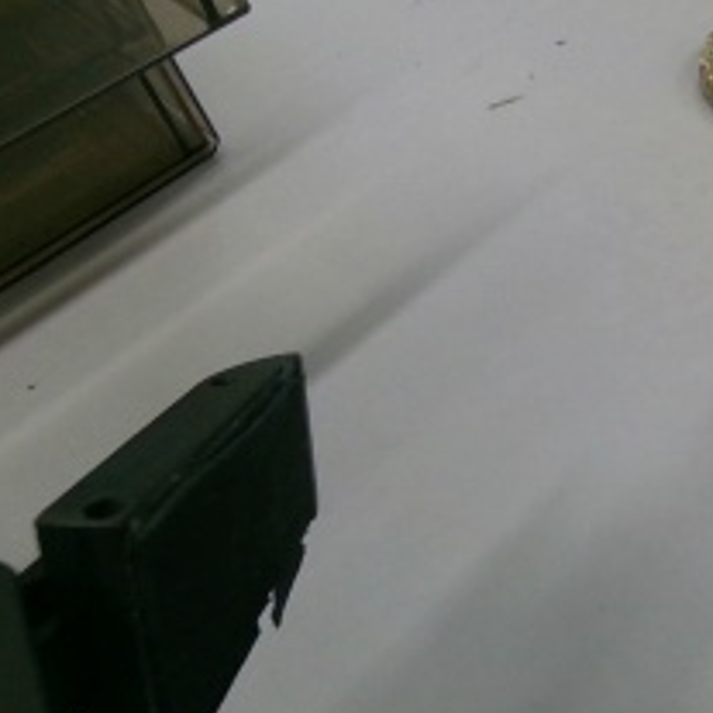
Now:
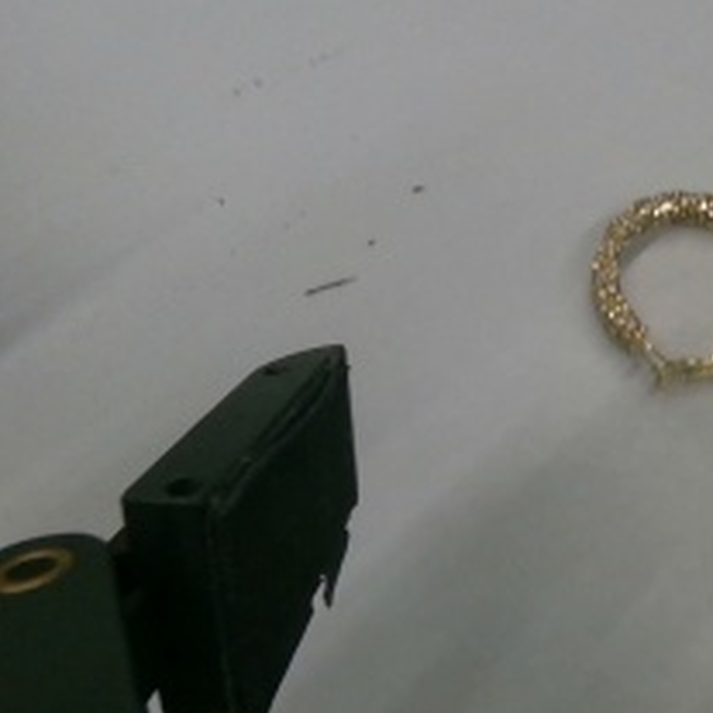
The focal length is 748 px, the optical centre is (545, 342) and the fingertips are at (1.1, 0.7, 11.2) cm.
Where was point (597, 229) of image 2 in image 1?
[700, 48]
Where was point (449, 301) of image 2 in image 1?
[593, 102]
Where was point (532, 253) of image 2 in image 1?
[652, 67]
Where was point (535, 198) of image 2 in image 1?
[650, 35]
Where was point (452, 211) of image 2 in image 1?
[588, 53]
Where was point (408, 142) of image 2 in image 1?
[548, 18]
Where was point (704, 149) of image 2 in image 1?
out of view
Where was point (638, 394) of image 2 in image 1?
out of view
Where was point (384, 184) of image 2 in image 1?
[535, 42]
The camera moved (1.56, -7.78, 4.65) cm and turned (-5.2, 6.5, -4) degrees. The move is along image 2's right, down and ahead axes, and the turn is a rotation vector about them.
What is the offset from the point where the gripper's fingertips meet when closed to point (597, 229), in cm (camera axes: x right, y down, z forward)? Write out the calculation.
Match in image 1: (700, 48)
Lens distortion: small
With the camera's turn undone = (700, 48) rotated by (5.2, -6.5, 4) degrees = (640, -18)
Parallax in y = -18 - 229 = -247 px
Pixels from centre = -18 - 342 = -360 px
Depth = (focal length * move down - pixels from centre * move ahead) / parallax = (748 * (-7.78) - (-360) * 4.65) / (-247) = (-5819.44 - (-1674)) / (-247) = -4145.44 / (-247) = 16.8 cm
Right of the camera = (x - centre x) * depth / focal length = (597 - 545) * 16.8 / 748 = 1.2 cm
Down from the camera = (y - centre y) * depth / focal length = (229 - 342) * 16.8 / 748 = -2.5 cm
Offset = (right, down, depth) - fingertips = (1.2, -2.5, 16.8) - (1.1, 0.7, 11.2) = (0.1, -3.2, 5.6) cm
Between the fingers? no
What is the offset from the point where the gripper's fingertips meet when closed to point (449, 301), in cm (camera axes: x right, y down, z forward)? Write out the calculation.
Match in image 1: (593, 102)
Lens distortion: small
With the camera's turn undone = (593, 102) rotated by (5.2, -6.5, 4) degrees = (528, 26)
Parallax in y = 26 - 301 = -275 px
Pixels from centre = 26 - 342 = -316 px
Depth = (focal length * move down - pixels from centre * move ahead) / parallax = (748 * (-7.78) - (-316) * 4.65) / (-275) = (-5819.44 - (-1469.4)) / (-275) = -4350.04 / (-275) = 15.8 cm
Right of the camera = (x - centre x) * depth / focal length = (449 - 545) * 15.8 / 748 = -2.0 cm
Down from the camera = (y - centre y) * depth / focal length = (301 - 342) * 15.8 / 748 = -0.9 cm
Offset = (right, down, depth) - fingertips = (-2.0, -0.9, 15.8) - (1.1, 0.7, 11.2) = (-3.1, -1.6, 4.6) cm
Between the fingers? no
